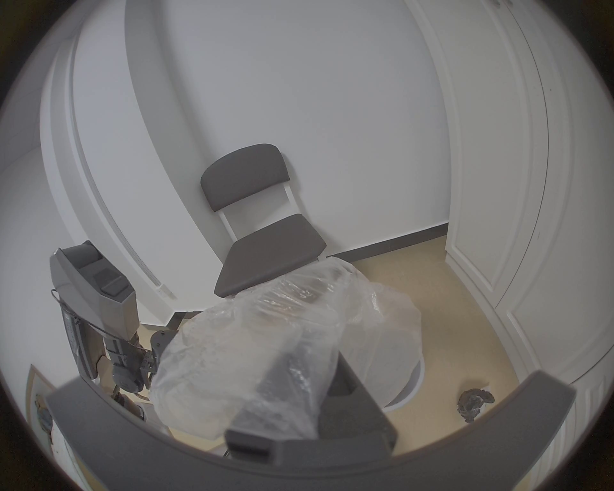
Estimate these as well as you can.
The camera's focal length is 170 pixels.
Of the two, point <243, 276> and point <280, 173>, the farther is point <280, 173>.
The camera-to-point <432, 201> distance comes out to 78.4 centimeters.
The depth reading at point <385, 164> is 70.1 centimeters.
